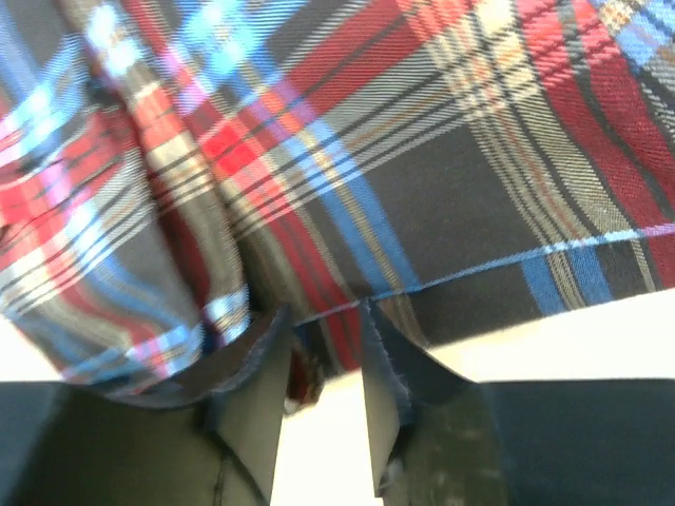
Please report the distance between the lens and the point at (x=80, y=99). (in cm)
It's 15.5 cm away.
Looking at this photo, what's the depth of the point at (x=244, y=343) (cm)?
Somewhere near 10.2 cm.
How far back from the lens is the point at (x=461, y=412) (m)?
Estimated at 0.035 m.
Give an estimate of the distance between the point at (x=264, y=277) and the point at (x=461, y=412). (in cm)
It comes to 14.9 cm.
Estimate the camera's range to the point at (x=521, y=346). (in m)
It's roughly 0.152 m from the lens.
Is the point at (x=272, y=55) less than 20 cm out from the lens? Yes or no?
yes
